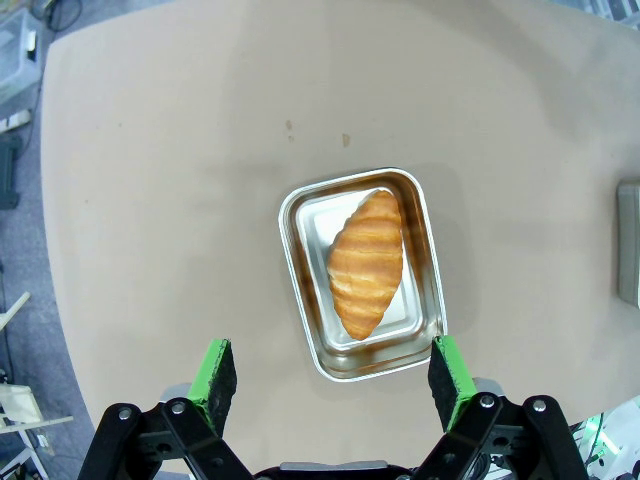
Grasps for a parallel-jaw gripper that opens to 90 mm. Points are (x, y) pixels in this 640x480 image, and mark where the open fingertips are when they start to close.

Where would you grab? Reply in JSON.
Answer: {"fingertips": [[320, 292], [408, 271]]}

